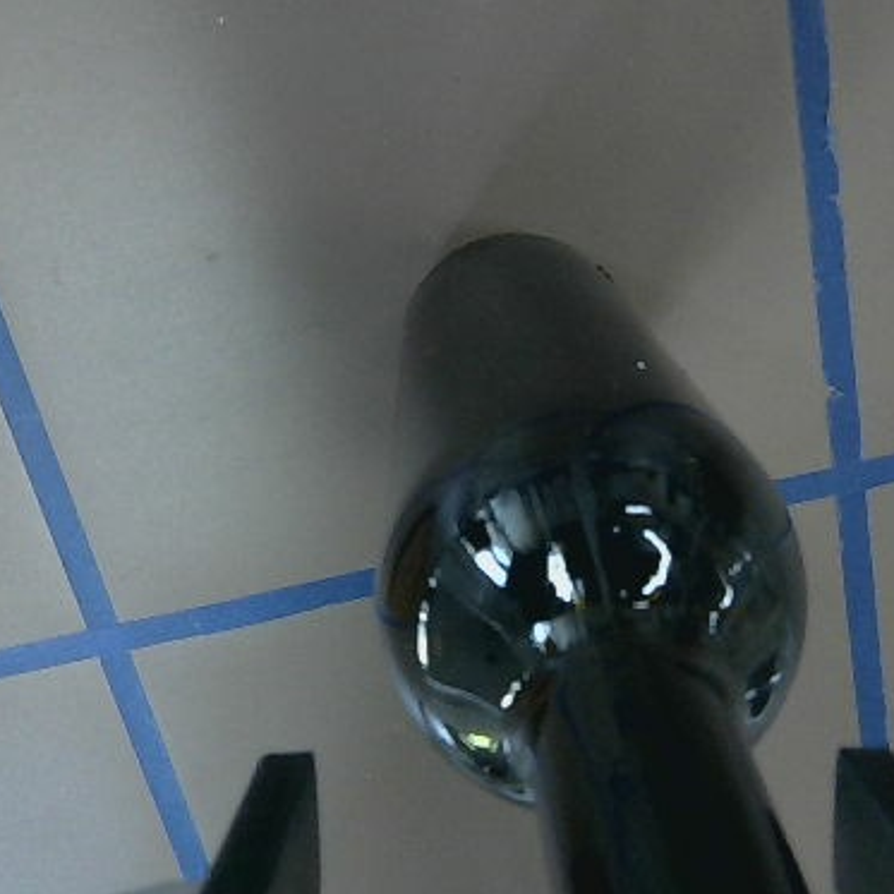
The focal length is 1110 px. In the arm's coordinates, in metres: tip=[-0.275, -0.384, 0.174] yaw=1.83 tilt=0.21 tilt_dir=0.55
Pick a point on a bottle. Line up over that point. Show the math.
Bottle: at (588, 593)
Where the gripper would land: (491, 405)
Gap right in the picture ≈ 0.004 m
Gap up in the picture ≈ 0.027 m, after correcting for the viewing angle (in raw pixels, the point is below the landing spot)
Picture right, in the arm's axes = (cos(yaw), sin(yaw)) = (cos(1.83), sin(1.83)) = (-0.256, 0.967)
Picture up, in the arm's axes = (-sin(yaw), cos(yaw)) = (-0.967, -0.256)
Move = gap right × picture right + gap up × picture up = 0.004 × (-0.256, 0.967) + 0.027 × (-0.967, -0.256) = (-0.027, -0.003) m
New position = tip + move = (-0.275, -0.384) + (-0.027, -0.003) = (-0.302, -0.387) m
Length of the move = √((-0.027)² + (-0.003)²) = 0.027 m
Lined up already (within 0.02 m)? 0.027 ≥ 0.02, so no
